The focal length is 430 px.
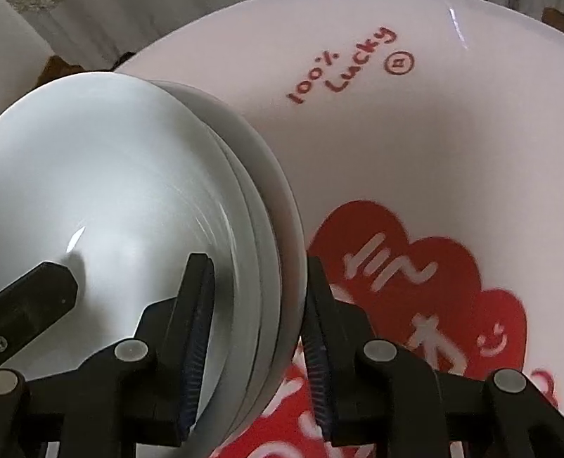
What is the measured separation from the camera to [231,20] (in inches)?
13.31

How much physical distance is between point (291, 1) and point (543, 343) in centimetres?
31.5

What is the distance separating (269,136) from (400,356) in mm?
223

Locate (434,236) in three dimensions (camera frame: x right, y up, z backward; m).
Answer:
(0.085, -0.006, -0.232)

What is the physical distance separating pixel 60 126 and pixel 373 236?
0.566ft

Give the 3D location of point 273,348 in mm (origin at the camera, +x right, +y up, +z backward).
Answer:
(-2, -30, -104)

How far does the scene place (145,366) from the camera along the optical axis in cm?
7.7

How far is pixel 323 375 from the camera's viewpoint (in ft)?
0.279

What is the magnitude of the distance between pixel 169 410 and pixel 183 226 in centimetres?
7.8

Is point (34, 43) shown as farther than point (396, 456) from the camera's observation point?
Yes

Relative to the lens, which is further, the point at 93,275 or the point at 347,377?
the point at 93,275

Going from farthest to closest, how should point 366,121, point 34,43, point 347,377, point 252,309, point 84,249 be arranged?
point 34,43 > point 366,121 > point 84,249 > point 252,309 > point 347,377

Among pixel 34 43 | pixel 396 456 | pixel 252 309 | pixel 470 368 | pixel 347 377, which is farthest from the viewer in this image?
pixel 34 43

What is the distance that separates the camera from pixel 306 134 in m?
0.278

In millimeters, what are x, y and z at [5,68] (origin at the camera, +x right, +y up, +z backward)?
(-997, 545, -1252)

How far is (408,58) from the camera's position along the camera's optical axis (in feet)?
0.906

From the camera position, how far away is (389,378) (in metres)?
0.076

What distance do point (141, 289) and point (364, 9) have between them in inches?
10.59

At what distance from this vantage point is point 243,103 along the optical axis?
30.3 centimetres

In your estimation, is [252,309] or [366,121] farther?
[366,121]

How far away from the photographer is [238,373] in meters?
0.100

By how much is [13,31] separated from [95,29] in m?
0.384

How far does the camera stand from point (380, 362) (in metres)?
0.080
